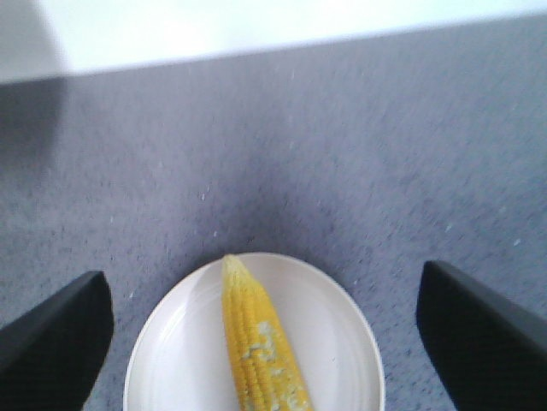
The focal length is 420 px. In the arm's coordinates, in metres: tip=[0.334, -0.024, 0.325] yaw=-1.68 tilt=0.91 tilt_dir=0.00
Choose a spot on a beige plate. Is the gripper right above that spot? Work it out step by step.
Beige plate: pixel (342, 343)
Going straight down, the gripper lands at: (297, 374)
Offset right in the image ≈ 0.036 m
Offset up in the image ≈ 0.027 m
Image right, in the arm's axes = (cos(yaw), sin(yaw)) = (cos(-1.68), sin(-1.68)) = (-0.109, -0.994)
Image up, in the arm's axes = (-sin(yaw), cos(yaw)) = (0.994, -0.109)
Move = offset right · image right + offset up · image up = 0.036 · (-0.109, -0.994) + 0.027 · (0.994, -0.109) = (0.023, -0.039) m
New position = tip + move = (0.334, -0.024) + (0.023, -0.039) = (0.357, -0.063) m
Distance to move = √(0.023² + (-0.039)²) = 0.045 m
Lined up (within 0.02 m)? 0.045 ≥ 0.02, so no
